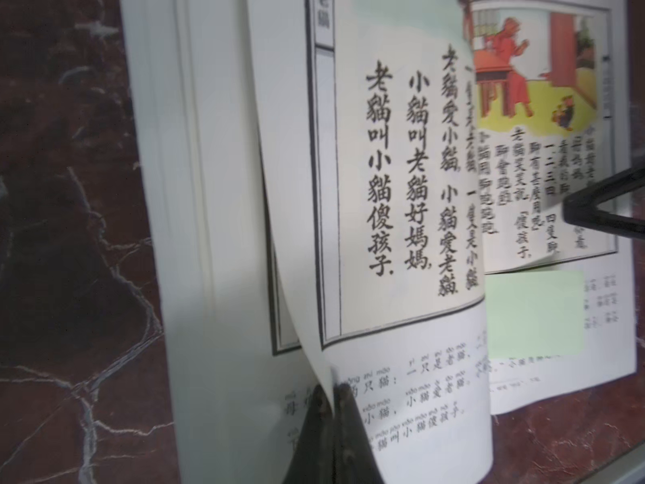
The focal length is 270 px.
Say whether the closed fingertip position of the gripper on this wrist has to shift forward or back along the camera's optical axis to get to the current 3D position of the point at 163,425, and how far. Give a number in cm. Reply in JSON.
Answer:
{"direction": "forward", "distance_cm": 6.4}

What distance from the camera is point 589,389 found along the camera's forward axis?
0.643 ft

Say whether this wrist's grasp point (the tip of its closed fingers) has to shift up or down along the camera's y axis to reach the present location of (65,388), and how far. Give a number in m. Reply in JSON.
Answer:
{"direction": "down", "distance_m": 0.024}

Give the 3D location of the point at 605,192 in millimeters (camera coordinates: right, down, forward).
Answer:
(154, -25, 142)

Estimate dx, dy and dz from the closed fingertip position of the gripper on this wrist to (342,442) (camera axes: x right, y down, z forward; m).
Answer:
(0.002, -0.003, -0.027)

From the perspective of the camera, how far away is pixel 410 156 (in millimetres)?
114

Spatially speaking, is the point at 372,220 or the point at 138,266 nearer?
the point at 372,220

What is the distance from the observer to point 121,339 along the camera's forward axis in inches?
6.05

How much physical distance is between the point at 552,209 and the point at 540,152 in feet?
0.119

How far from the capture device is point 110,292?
152 mm

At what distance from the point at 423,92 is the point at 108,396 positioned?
0.220m

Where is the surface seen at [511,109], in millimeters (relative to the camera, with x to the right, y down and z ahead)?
(117, -77, 163)

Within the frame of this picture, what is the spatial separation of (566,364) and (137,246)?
291mm

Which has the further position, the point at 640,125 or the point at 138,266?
the point at 640,125

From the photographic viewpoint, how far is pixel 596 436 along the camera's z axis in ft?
0.656

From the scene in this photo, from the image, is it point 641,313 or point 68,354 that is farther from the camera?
point 641,313

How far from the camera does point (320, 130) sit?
0.096 m

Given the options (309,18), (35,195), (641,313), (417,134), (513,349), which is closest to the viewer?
(309,18)

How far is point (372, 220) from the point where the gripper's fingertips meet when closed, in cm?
6.1

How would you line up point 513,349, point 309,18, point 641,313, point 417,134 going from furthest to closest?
point 641,313 → point 513,349 → point 417,134 → point 309,18

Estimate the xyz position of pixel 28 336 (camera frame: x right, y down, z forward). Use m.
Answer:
(-0.155, 0.047, 0.148)

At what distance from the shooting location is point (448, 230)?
13.4cm

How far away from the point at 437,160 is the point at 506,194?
0.073 m

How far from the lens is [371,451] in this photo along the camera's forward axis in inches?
2.57

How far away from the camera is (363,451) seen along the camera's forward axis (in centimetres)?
6.5

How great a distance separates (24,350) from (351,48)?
0.213m
